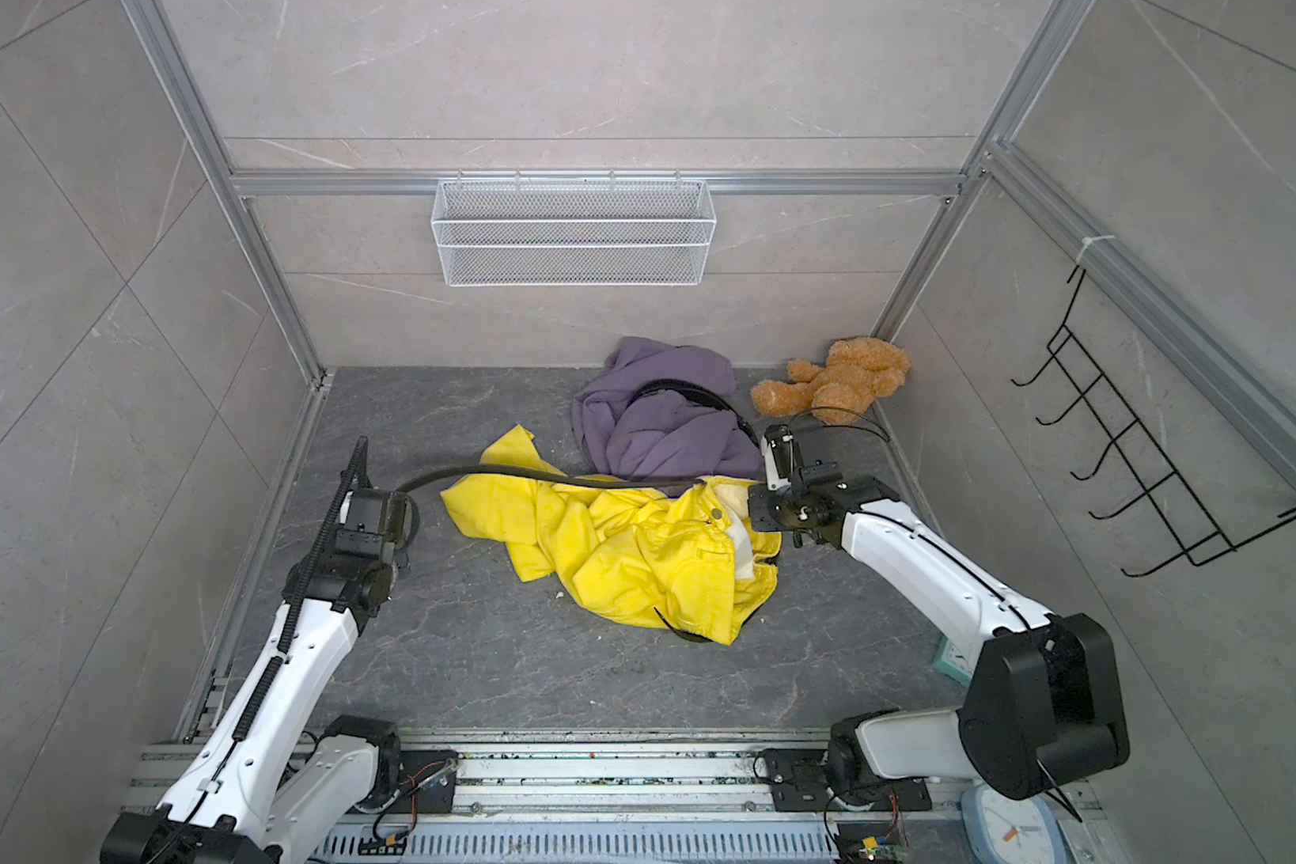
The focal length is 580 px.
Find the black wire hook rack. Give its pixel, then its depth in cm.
(1072, 364), 78.6 cm
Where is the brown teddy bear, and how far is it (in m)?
(856, 373), 1.109 m
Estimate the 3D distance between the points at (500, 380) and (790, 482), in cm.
67.6
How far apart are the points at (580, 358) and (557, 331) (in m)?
0.100
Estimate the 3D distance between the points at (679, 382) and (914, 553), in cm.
67.9
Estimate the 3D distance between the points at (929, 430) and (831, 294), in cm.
31.5
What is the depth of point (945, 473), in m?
1.008
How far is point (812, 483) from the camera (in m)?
0.677
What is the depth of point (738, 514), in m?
0.858
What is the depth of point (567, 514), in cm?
93.9
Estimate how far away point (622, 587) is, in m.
0.851
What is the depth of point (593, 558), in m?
0.862
